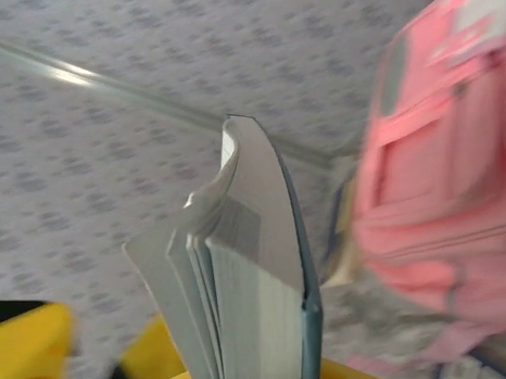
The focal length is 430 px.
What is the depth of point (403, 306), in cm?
50.3
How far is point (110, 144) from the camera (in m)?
0.828
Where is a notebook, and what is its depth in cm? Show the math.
Pixel: (226, 266)
Opposite edges: (173, 340), (315, 274)
Size in pixels = √((315 - 173)² + (340 - 274)²) = 157 px
Actual size ≈ 2.2 cm
Distance from the camera = focal length · actual size / size in pixels = 430 · 2.2 / 157 = 6.0 cm
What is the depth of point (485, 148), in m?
0.287
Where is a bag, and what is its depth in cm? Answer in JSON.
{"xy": [479, 219], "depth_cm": 29.3}
